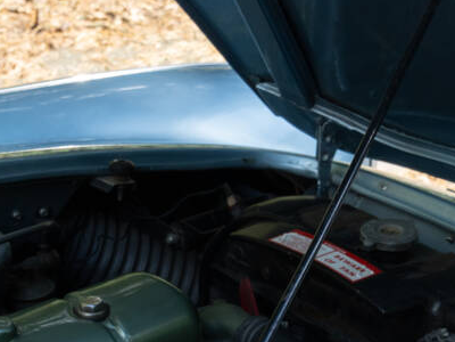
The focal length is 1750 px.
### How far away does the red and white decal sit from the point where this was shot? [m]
It's roughly 1.84 m from the lens.

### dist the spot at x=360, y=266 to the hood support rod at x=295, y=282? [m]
That's roughly 0.22 m.

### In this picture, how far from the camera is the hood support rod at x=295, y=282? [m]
It's 1.62 m away.

